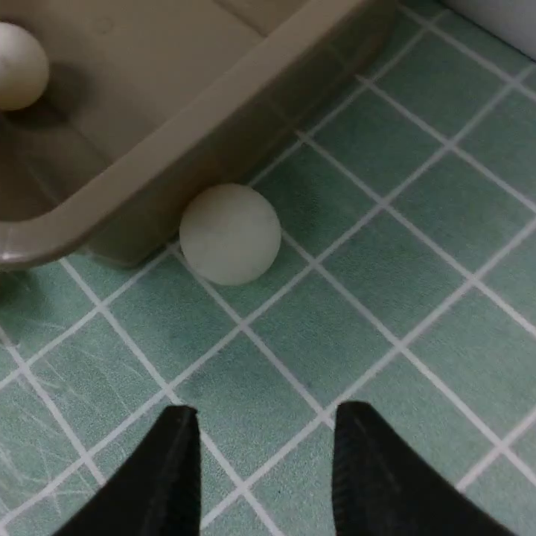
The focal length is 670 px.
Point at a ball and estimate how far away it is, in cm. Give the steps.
Position in the image: (229, 231)
Edge pixels: (179, 234), (281, 234)
Size in pixels = 281 - 179 = 102 px
Real size ~ 4.0 cm
Depth = focal length * real size / size in pixels = 670 * 4.0 / 102 = 26.3 cm
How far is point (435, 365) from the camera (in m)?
0.250
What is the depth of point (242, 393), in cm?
25.6
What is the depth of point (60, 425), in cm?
26.1
